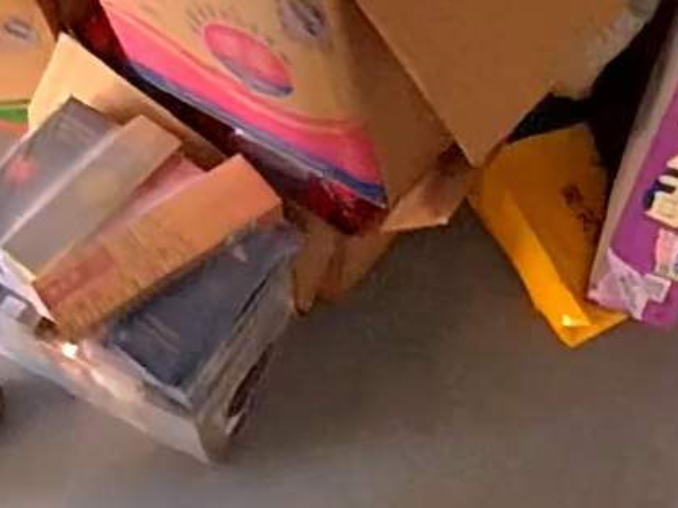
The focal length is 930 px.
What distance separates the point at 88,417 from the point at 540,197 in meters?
0.77

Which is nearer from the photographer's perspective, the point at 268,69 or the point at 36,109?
the point at 268,69

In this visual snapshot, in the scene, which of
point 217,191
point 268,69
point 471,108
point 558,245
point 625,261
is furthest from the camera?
point 558,245

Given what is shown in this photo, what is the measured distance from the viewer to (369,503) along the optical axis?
1293 mm

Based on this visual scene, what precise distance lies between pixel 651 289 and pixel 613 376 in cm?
17.3

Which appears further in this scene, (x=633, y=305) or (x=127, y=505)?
(x=633, y=305)

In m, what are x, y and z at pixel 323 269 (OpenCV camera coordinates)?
(-0.022, 0.022, 1.295)

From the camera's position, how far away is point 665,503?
4.566 feet

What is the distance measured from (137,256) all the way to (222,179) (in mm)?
150

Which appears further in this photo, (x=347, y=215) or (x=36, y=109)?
(x=36, y=109)

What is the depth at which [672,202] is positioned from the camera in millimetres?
1236

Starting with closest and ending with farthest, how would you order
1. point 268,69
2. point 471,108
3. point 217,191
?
point 471,108 → point 268,69 → point 217,191

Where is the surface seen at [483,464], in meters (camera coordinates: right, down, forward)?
(0.210, 0.308, 1.370)

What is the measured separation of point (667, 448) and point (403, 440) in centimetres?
40.8

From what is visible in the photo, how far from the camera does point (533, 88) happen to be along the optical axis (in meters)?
0.98

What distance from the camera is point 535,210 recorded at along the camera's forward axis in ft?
4.90

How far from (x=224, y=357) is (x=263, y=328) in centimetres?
8.5

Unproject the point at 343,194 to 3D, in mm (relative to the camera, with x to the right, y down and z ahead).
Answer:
(5, -81, 1261)

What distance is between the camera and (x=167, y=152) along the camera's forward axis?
122.1 centimetres

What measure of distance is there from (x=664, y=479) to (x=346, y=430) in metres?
0.49

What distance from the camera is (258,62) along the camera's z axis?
1.07 meters

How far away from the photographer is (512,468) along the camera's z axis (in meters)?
1.38

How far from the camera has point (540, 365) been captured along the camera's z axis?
1439 mm
